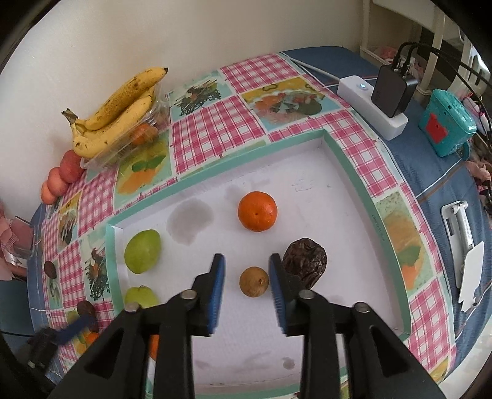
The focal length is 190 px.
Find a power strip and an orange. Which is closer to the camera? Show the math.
Power strip: at (354, 89), depth: about 19.0 cm
Orange: at (257, 209), depth: about 15.6 cm
Comparison: 15.6 < 19.0
Answer: orange
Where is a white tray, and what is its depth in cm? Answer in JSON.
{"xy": [248, 354], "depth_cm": 14.2}
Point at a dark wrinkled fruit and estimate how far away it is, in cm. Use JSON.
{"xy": [304, 258], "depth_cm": 13.2}
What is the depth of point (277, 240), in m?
0.172
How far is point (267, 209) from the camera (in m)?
0.156
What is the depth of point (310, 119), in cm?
20.3
